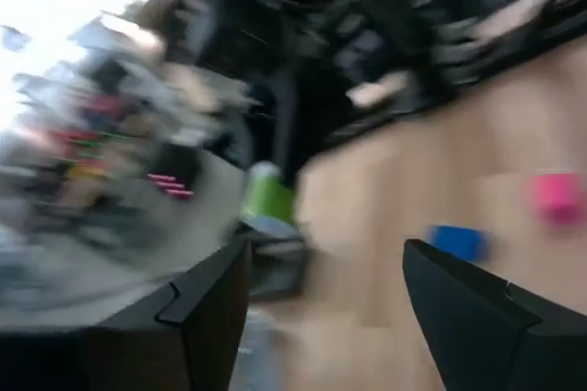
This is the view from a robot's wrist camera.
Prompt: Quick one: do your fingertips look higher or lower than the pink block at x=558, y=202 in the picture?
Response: lower

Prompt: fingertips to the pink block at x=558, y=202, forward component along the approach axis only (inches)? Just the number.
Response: 8.3

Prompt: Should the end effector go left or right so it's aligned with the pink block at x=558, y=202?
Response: right

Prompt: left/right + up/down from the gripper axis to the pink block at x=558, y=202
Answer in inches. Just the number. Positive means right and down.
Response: (9.1, 2.4)

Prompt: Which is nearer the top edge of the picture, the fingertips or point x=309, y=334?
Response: the fingertips

